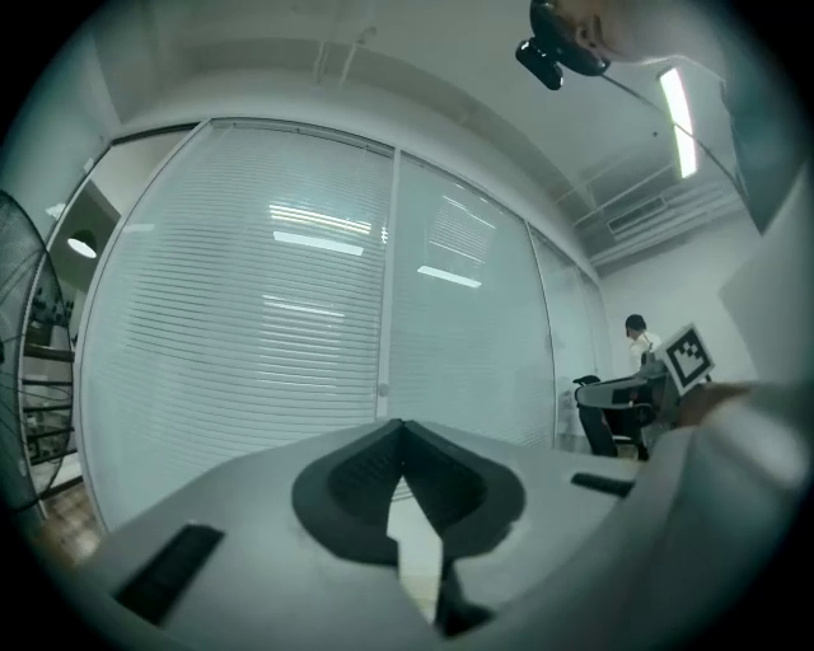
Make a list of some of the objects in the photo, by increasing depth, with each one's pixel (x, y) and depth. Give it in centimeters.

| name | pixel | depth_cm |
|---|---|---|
| white ceiling light | [284, 237] | 52.5 |
| white ceiling light | [280, 212] | 53.1 |
| white window blind | [471, 341] | 75.2 |
| white window blind | [572, 340] | 125.8 |

